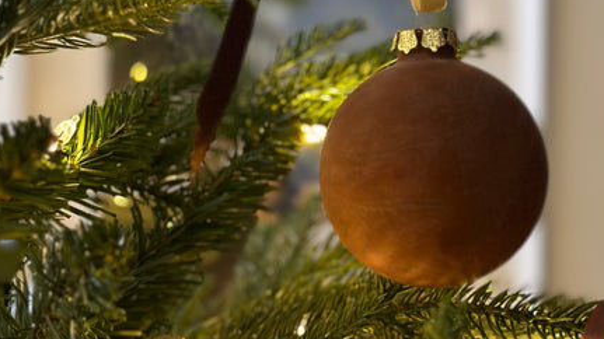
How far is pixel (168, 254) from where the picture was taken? About 541 millimeters.
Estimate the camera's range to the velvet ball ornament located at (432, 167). Close to 446 millimeters.
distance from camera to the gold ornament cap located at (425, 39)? It's roughly 488 millimeters from the lens.
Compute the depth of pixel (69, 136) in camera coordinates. It's roughly 531 millimeters from the lens.
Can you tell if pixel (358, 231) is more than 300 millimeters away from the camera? yes
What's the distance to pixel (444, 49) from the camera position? Pixel (444, 49) sits about 487 millimeters away.
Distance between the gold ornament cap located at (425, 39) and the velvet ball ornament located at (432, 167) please Straight line: 59 millimeters.
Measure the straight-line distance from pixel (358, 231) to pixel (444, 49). Close to 72 millimeters.
